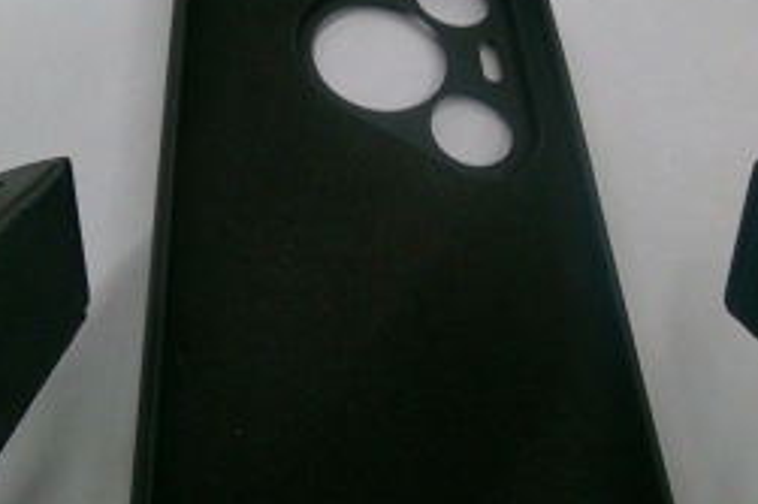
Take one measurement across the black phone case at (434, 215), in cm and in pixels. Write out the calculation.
True span ≈ 8.3 cm
Endpoints: (158, 215), (602, 215)
Span in pixels = 602 - 158 = 444 px
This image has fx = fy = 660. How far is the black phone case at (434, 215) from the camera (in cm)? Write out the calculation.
Depth = focal length · true span / span in pixels = 660 · 8.3 / 444 = 12.3 cm
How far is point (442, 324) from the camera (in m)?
0.113
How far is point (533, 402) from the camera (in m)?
0.108
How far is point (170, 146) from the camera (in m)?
0.118
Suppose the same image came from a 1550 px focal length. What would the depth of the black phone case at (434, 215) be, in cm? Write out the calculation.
Depth = focal length · true span / span in pixels = 1550 · 8.3 / 444 = 29.0 cm
